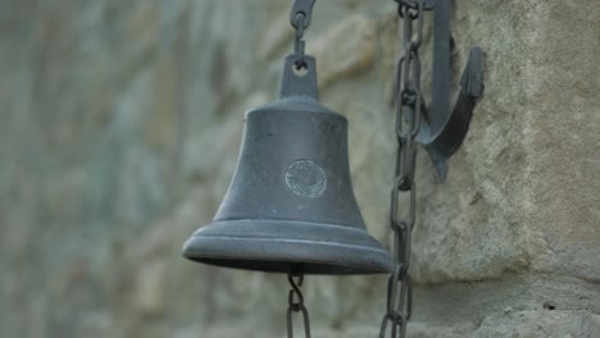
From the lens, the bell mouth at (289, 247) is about 1.18 m away.
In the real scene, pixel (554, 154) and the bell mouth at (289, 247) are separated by 0.21 m, point to point.
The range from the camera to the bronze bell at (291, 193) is 1.24 m.
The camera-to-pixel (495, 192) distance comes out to 1.21 m.
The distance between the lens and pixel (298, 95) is 1.29 m.
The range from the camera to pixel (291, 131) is 1.27 m.
